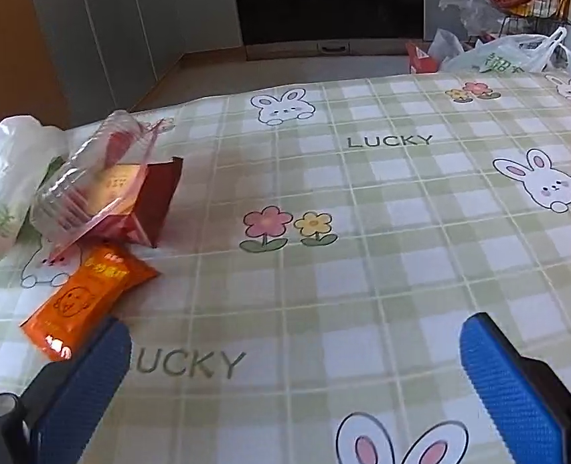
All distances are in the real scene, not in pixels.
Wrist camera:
distance between the spot at pixel column 203, row 152 and the spot at pixel column 495, row 51: 101.8 centimeters
greater camera distance (the spot at pixel column 37, row 329, the spot at pixel column 203, row 152): the spot at pixel column 203, row 152
estimated depth of the spot at pixel column 410, row 127: 43.9 centimeters
the spot at pixel column 84, row 181 distance from lens: 34.4 centimeters
depth of the spot at pixel column 252, row 350: 26.3 centimeters
